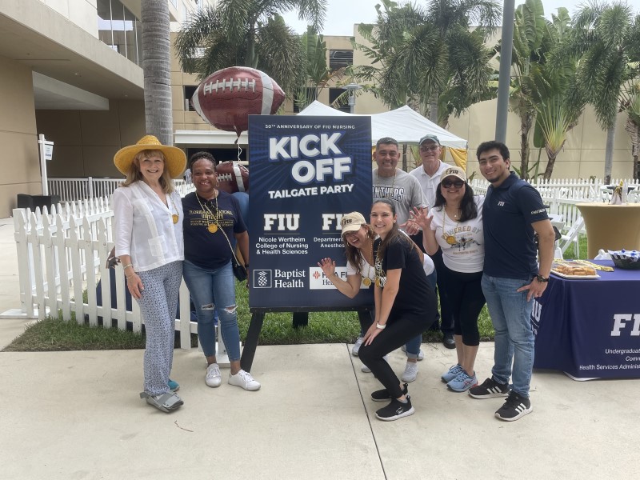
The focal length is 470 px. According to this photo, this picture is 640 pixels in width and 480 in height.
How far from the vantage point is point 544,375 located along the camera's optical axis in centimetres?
392

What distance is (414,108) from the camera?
21.0 meters

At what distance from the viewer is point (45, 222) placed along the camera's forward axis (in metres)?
5.10

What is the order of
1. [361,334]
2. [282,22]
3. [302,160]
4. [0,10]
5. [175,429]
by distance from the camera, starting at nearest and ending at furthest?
[175,429] → [302,160] → [361,334] → [0,10] → [282,22]

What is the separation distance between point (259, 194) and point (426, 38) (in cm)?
1486

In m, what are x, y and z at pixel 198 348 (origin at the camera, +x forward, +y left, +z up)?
(4.53, 1.17, -1.04)

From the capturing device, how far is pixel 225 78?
4.87 m

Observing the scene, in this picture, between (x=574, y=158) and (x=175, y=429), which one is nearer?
(x=175, y=429)

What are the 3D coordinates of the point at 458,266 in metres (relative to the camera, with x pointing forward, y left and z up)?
(3.53, -1.03, -0.19)

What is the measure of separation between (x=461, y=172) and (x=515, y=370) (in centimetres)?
144

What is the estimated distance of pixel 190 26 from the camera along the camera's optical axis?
55.9ft

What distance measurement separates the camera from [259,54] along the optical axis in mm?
16703

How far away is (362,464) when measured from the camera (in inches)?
108

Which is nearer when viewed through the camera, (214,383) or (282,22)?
(214,383)

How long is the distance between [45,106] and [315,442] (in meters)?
25.8

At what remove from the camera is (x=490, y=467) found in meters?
2.71

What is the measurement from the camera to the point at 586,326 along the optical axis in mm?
3758

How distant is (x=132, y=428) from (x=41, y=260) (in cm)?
286

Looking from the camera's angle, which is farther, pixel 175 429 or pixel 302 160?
pixel 302 160

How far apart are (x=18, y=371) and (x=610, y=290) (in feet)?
15.9

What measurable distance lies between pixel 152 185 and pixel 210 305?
3.29ft

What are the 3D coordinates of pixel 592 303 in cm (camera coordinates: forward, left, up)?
(374, -215, -50)

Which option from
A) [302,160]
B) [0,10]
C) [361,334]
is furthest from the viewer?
[0,10]
